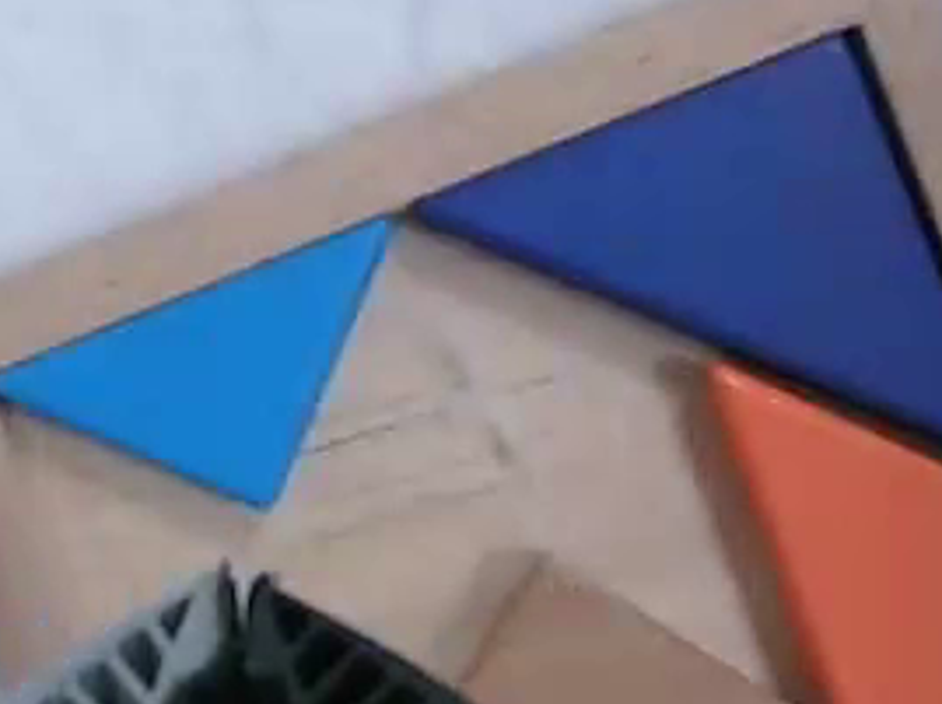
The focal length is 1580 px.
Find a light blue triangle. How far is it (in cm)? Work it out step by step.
Pixel: (208, 366)
Edges: (185, 297), (268, 501)
Size in pixels = √((268 - 185)² + (501 - 297)²) = 220 px
True size ≈ 2.3 cm
Distance from the camera = focal length × true size / size in pixels = 1580 × 2.3 / 220 = 16.5 cm
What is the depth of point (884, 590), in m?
0.157
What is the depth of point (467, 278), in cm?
16.9
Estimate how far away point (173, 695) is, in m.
0.109
